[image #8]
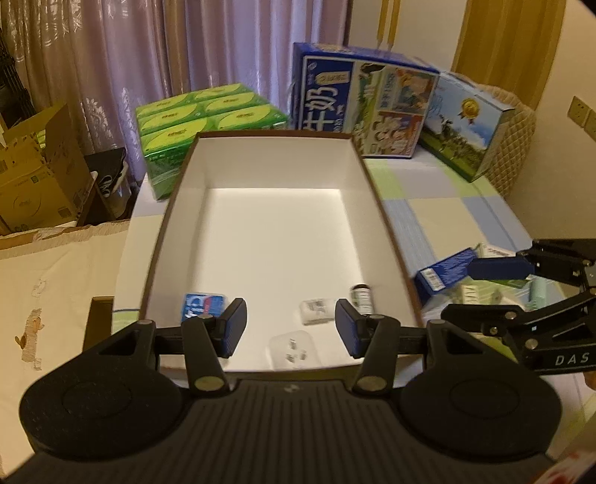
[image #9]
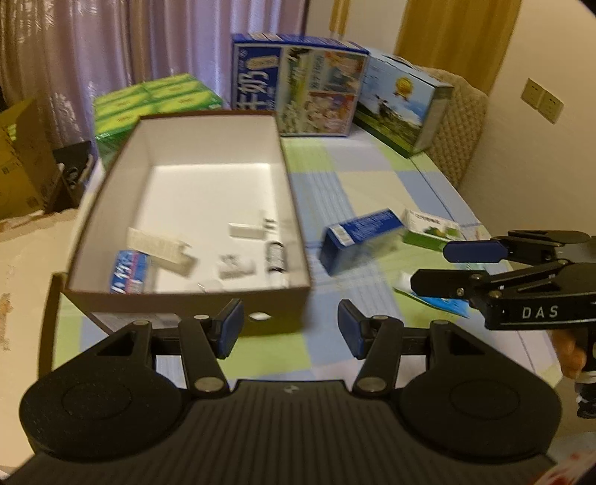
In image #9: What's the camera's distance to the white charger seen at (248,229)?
40.4 cm.
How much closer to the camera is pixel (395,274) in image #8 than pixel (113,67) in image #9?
77.6 cm.
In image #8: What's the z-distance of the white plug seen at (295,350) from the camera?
28.4 cm.
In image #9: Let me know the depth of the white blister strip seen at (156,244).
33.2 cm.
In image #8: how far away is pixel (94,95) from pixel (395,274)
164.7 cm.
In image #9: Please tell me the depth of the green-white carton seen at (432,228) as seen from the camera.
44.4 cm.
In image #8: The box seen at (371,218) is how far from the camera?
34.2 cm.
